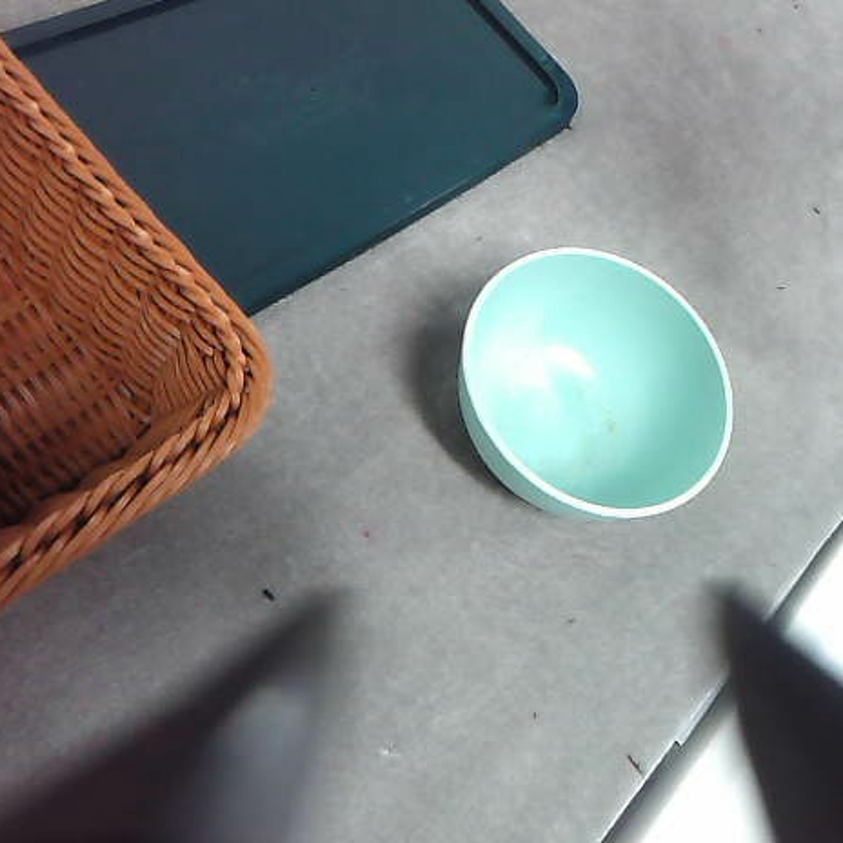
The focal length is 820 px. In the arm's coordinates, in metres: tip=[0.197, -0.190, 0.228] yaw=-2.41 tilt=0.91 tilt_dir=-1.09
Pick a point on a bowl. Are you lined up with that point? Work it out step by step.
Bowl: pixel (596, 384)
Spot straight below the gripper: (359, 764)
Offset right in the picture ≈ 0.096 m
Offset up in the picture ≈ 0.170 m
Picture right, in the arm's axes = (cos(yaw), sin(yaw)) = (cos(-2.41), sin(-2.41)) = (-0.744, -0.668)
Picture up, in the arm's axes = (-sin(yaw), cos(yaw)) = (0.668, -0.744)
Move = offset right * picture right + offset up * picture up = 0.096 * (-0.744, -0.668) + 0.170 * (0.668, -0.744) = (0.042, -0.191) m
New position = tip + move = (0.197, -0.190) + (0.042, -0.191) = (0.239, -0.381) m
Length of the move = sqrt(0.042^2 + (-0.191)^2) = 0.196 m
Lined up (within 0.02 m)? 0.196 >= 0.02, so no
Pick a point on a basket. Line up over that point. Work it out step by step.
Basket: pixel (80, 373)
Spot straight below the gripper: (359, 764)
Offset right in the picture ≈ -0.117 m
Offset up in the picture ≈ 0.130 m
Picture right, in the arm's axes = (cos(yaw), sin(yaw)) = (cos(-2.41), sin(-2.41)) = (-0.744, -0.668)
Picture up, in the arm's axes = (-sin(yaw), cos(yaw)) = (0.668, -0.744)
Move = offset right * picture right + offset up * picture up = -0.117 * (-0.744, -0.668) + 0.130 * (0.668, -0.744) = (0.174, -0.019) m
New position = tip + move = (0.197, -0.190) + (0.174, -0.019) = (0.371, -0.209) m
Length of the move = sqrt(0.174^2 + (-0.019)^2) = 0.175 m
Lined up before the move (within 0.02 m)? 0.175 >= 0.02, so no
